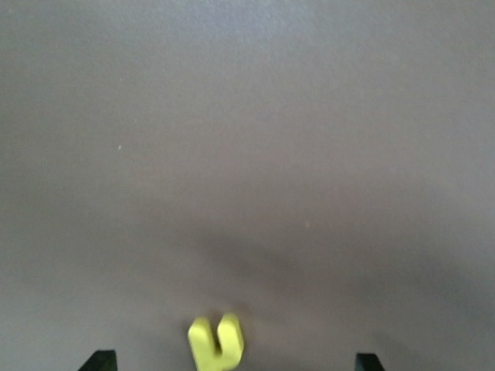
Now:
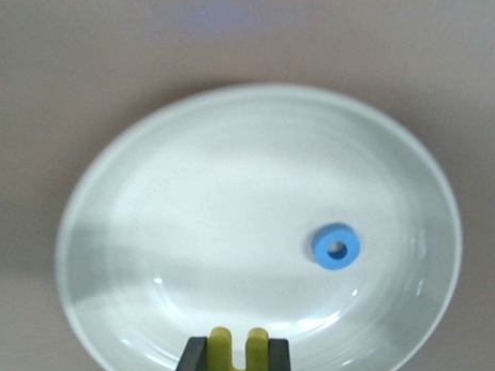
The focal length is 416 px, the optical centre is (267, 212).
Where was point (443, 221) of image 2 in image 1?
out of view
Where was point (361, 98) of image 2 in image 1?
out of view
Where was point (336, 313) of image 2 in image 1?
out of view
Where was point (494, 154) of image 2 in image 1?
out of view
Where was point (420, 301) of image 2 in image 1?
out of view
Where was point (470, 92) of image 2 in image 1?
out of view
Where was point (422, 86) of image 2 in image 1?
out of view
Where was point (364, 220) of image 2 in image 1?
out of view
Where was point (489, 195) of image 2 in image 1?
out of view
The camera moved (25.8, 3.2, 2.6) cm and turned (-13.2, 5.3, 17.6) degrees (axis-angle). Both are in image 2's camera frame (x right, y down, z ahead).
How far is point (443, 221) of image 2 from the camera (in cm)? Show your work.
Same point in image 1: out of view, so can't triangulate
Depth by eye: about 20.4 cm
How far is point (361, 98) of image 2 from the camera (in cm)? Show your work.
Same point in image 1: out of view, so can't triangulate
Depth by eye: about 19.3 cm
